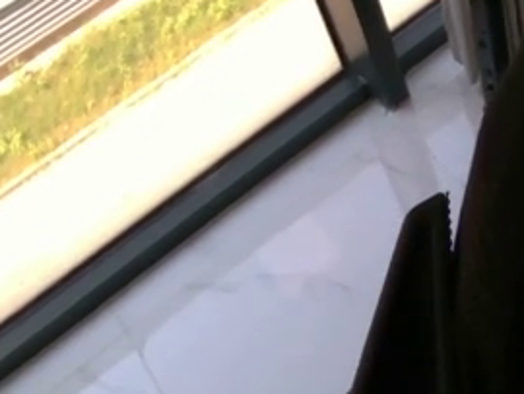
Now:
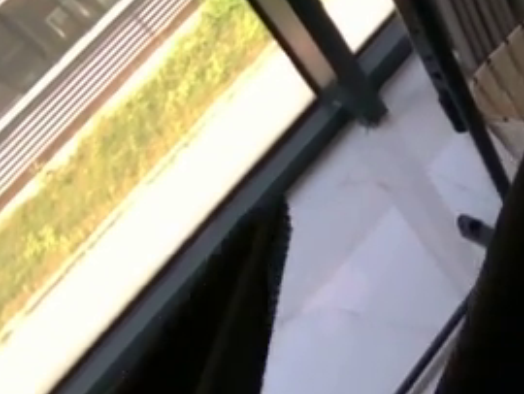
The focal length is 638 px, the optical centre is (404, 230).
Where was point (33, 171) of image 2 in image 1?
[12, 68]
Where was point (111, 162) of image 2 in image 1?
[94, 76]
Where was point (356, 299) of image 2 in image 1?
[346, 271]
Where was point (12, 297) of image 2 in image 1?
out of view
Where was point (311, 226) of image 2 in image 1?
[313, 190]
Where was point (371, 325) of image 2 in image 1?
[357, 298]
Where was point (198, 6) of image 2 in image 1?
out of view
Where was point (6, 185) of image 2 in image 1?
out of view
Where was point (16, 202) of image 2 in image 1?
out of view
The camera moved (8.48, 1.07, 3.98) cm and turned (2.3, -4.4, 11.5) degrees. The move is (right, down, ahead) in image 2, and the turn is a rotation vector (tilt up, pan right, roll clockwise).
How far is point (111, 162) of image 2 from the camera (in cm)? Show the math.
In image 1: (94, 76)
Lens distortion: small
With the camera's turn undone = (94, 76) rotated by (-2.3, 4.4, -11.5) degrees = (133, 165)
Disparity in x = 133 - 111 = 22 px
Pixels from centre = 133 - 404 = -271 px
Depth = (focal length * move right - pixels from centre * move ahead) / disparity = (638 * 8.48 - (-271) * 3.98) / 22 = (5410.24 - (-1078.58)) / 22 = 6488.82 / 22 = 294.9 cm
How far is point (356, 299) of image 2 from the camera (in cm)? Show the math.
In image 1: (346, 271)
Lens distortion: small
With the camera's turn undone = (346, 271) rotated by (-2.3, 4.4, -11.5) degrees = (407, 302)
Disparity in x = 407 - 356 = 51 px
Pixels from centre = 407 - 404 = 3 px
Depth = (focal length * move right - pixels from centre * move ahead) / disparity = (638 * 8.48 - 3 * 3.98) / 51 = (5410.24 - 11.94) / 51 = 5398.3 / 51 = 105.8 cm
